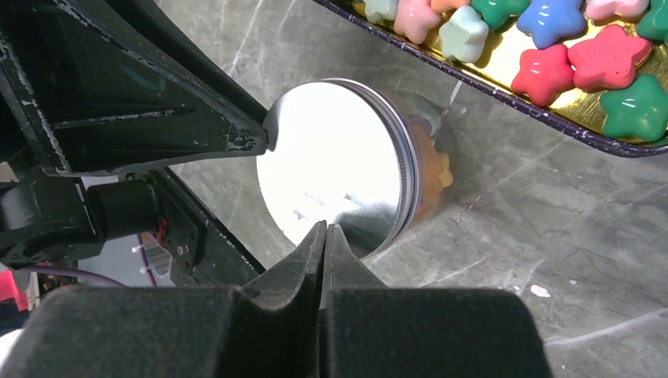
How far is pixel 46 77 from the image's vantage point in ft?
0.390

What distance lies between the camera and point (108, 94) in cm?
13.3

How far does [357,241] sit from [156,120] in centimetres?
9.9

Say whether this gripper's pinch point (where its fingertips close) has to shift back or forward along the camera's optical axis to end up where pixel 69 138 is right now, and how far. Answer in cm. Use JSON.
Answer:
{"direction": "back", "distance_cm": 1.8}

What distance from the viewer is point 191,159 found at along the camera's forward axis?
0.154 meters

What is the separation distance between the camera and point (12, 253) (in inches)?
11.16

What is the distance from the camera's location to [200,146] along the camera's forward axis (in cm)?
15.3

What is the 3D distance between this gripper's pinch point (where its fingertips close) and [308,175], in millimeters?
26

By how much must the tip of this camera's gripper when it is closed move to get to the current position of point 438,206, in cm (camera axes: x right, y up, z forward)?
(6.1, 0.8, 4.2)

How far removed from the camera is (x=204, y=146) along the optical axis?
154mm

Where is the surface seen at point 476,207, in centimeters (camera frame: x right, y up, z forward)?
(7.2, -1.1, 17.9)

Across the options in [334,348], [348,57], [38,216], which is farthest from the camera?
[38,216]

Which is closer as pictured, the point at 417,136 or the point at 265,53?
the point at 417,136

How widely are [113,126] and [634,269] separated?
0.739 feet

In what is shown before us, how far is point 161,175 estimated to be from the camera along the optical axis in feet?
1.300

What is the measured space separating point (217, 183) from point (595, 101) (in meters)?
0.298

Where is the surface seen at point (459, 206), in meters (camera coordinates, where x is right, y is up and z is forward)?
(0.064, -0.010, 0.184)

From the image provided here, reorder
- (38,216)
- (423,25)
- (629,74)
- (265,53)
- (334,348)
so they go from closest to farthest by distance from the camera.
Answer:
(334,348), (629,74), (423,25), (265,53), (38,216)

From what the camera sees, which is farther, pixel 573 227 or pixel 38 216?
pixel 38 216

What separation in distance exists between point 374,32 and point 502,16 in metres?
0.056

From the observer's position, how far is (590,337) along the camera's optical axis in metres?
0.155

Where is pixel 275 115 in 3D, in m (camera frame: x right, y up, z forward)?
(-0.030, 0.033, 0.158)

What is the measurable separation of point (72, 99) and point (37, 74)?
0.046ft

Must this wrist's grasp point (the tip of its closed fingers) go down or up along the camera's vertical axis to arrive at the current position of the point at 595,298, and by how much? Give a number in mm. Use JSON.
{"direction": "down", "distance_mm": 31}

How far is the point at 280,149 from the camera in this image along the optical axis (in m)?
0.159

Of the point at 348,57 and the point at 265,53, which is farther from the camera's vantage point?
the point at 265,53

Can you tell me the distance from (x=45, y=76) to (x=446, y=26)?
160 millimetres
